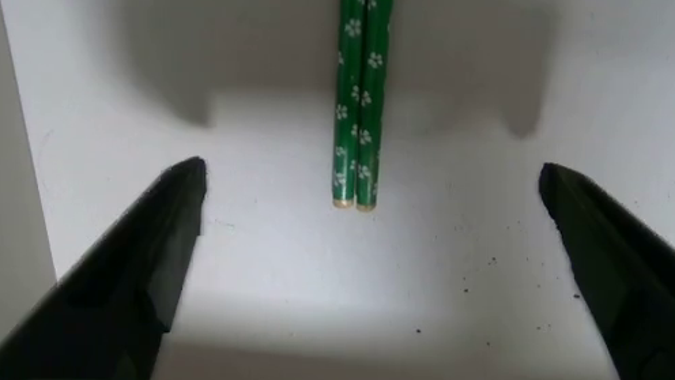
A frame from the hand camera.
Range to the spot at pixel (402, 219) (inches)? 6
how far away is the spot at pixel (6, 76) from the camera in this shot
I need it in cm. 13
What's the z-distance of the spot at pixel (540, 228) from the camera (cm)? 16
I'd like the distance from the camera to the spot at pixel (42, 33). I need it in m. 0.13
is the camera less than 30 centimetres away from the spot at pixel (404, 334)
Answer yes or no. Yes
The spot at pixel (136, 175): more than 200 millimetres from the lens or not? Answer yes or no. No
